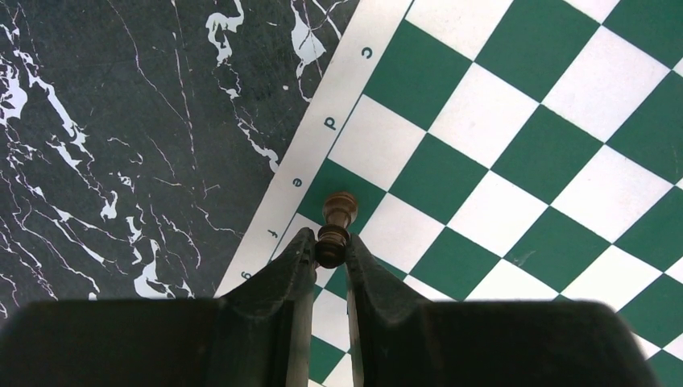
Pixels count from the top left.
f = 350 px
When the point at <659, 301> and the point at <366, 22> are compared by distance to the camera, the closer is the point at <366, 22>.
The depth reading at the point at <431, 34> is 0.154m.
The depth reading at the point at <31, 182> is 0.215m.
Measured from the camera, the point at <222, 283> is 0.222m away.
